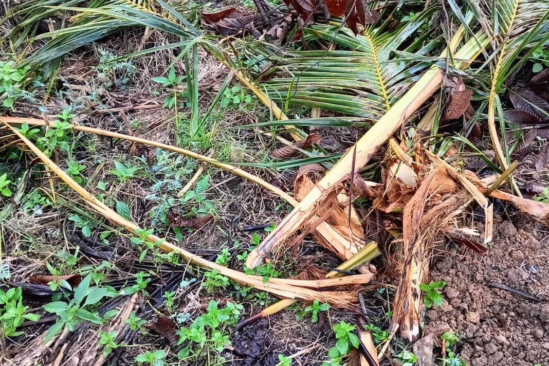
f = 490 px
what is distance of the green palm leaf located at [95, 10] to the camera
5.5 feet
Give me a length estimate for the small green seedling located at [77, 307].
0.7 feet
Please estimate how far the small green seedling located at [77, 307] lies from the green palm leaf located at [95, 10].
3.3 feet
